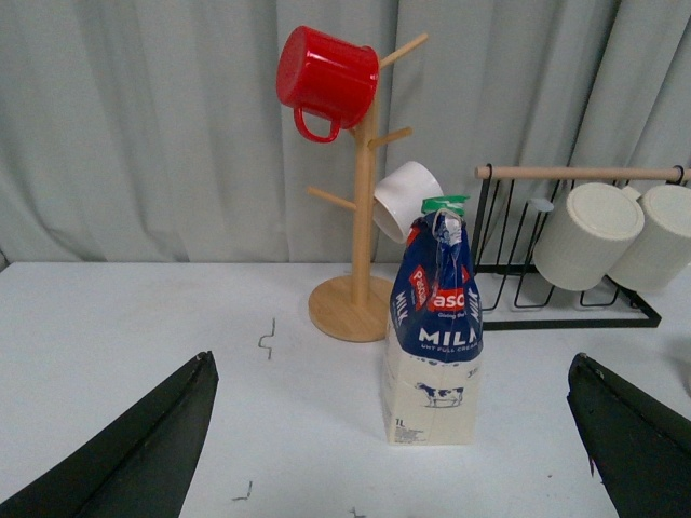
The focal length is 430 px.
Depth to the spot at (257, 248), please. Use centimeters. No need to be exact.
Maybe 61 centimeters.

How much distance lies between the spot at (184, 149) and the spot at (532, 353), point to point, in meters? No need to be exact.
About 0.47 meters.

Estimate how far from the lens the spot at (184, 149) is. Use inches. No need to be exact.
Roughly 20 inches from the viewpoint.

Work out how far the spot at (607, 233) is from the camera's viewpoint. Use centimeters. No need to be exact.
The spot at (607, 233) sits about 41 centimeters away.

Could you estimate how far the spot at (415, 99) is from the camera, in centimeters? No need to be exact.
Depth: 48 centimeters.

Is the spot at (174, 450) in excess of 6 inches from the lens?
no

